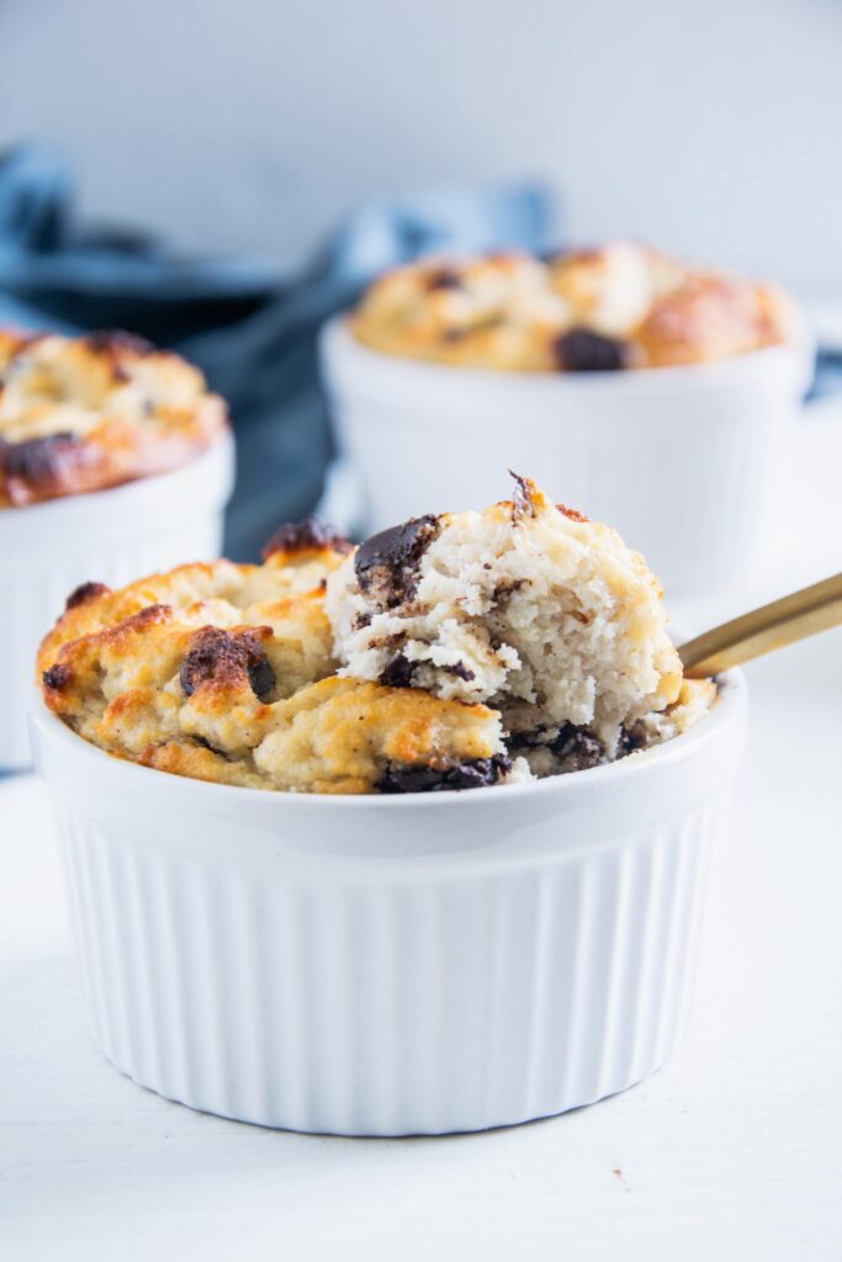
How far is the banana chocolate mug cake at (x=381, y=655) from me, looking through this camera? Tell me briefly.
Answer:
Roughly 33.0 centimetres from the viewpoint.
Give an estimate of the distance between the banana chocolate mug cake at (x=381, y=655) and the ribbed ramekin at (x=391, y=932). Answer in a sentence.
Answer:
It comes to 3.5 centimetres.
Work out how far the chocolate chip at (x=444, y=777) is from the camera's viewpoint. Tell me briefly.
Answer:
About 32.0 centimetres from the camera.
Estimate the distance that separates the chocolate chip at (x=444, y=777) and the ramekin rim at (x=403, y=801). Tell me briefly.
Answer:
Just about 0.8 centimetres.
Report the point-to-point distance between the spot at pixel (x=168, y=881) and the spot at pixel (x=185, y=1006). Answer in a sentence.
Answer:
They're about 1.8 centimetres apart.
Give the depth of the spot at pixel (x=493, y=666) relative to the camera. Tell me briefly.
Answer:
Roughly 32.7 centimetres.
From the camera, how far is the ramekin rim at (x=403, y=801)? Answer in a sentence.
Answer:
The camera is 31.5 centimetres from the ramekin rim at (x=403, y=801).
